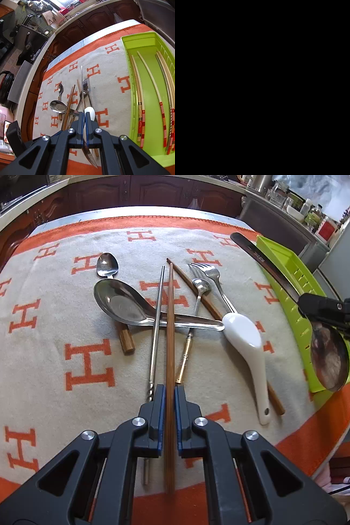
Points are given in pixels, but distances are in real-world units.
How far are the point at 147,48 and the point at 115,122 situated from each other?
8.81 inches

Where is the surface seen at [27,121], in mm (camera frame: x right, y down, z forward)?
(-391, 213, 395)

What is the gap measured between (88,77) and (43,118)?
0.877ft

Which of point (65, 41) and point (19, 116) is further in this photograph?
point (65, 41)

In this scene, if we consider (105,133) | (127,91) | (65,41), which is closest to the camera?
(105,133)

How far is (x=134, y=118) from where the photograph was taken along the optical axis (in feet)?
0.356

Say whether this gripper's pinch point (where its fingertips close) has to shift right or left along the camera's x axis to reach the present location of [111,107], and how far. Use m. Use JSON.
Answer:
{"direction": "right", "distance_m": 0.057}

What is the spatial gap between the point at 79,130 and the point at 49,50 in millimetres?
845

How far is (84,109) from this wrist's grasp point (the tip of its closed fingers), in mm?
72

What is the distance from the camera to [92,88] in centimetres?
23.2

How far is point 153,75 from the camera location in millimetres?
142

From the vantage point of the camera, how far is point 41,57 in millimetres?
604

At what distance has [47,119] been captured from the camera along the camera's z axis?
0.289 meters

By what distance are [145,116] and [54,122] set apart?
276 millimetres

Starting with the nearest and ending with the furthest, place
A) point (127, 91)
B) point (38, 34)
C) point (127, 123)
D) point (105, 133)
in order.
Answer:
point (105, 133)
point (127, 123)
point (127, 91)
point (38, 34)

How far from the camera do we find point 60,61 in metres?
0.447

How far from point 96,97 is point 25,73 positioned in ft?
1.954

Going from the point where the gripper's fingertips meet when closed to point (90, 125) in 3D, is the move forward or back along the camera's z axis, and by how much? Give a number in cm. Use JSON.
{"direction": "back", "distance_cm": 3.8}

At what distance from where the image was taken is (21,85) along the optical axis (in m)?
0.450

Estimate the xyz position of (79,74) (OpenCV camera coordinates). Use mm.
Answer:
(-28, -46, 290)

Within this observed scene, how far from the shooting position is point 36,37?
2.385ft

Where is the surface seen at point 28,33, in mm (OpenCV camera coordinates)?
(-483, -469, 440)

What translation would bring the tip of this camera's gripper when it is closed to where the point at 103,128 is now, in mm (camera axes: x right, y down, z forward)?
(40, 44, 37)

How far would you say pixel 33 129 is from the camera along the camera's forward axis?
0.326 metres

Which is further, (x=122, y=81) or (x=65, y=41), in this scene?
(x=65, y=41)

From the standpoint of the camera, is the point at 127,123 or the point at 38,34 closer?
the point at 127,123

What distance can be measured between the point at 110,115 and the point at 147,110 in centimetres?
8.2
